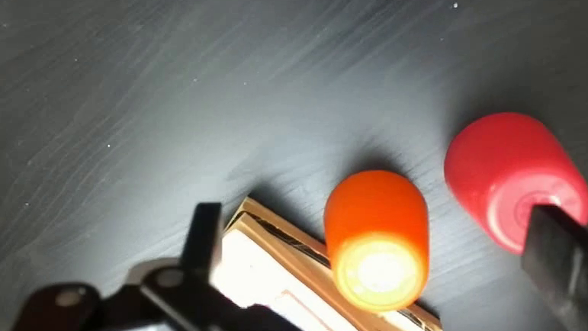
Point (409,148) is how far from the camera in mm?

399 millimeters.

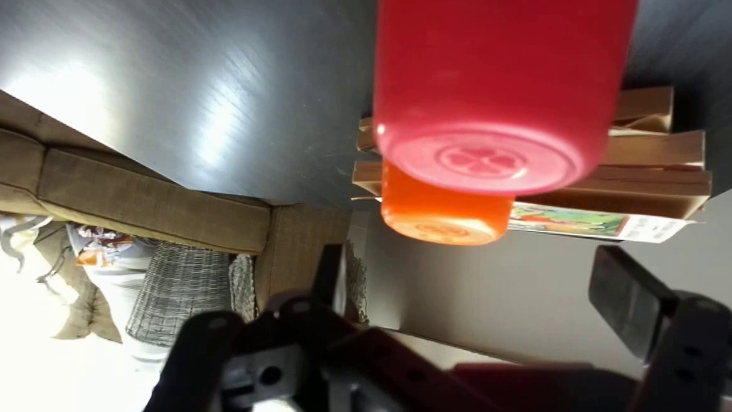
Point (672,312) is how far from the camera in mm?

119 millimeters.

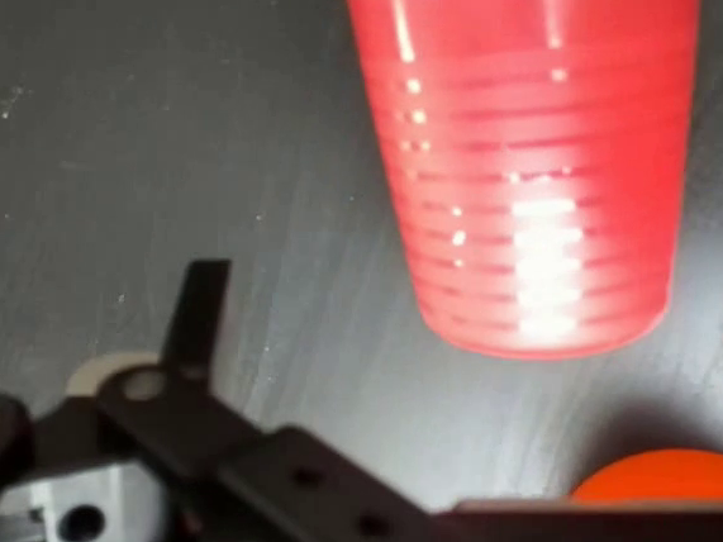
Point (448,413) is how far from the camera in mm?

269 millimeters.

